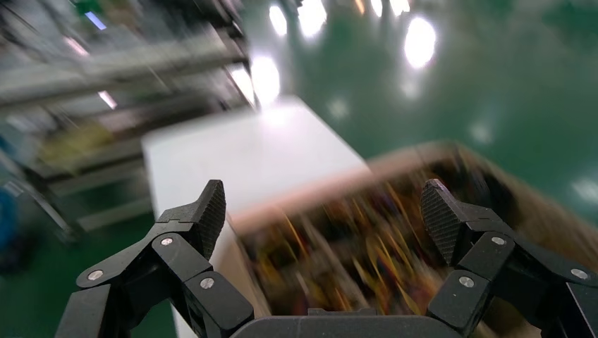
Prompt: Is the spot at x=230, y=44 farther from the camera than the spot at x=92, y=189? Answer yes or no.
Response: no

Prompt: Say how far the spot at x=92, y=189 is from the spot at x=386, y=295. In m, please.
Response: ~1.98 meters

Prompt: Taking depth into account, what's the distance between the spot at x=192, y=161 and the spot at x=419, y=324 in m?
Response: ~0.91 meters

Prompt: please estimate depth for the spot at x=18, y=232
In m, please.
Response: ~1.62 meters

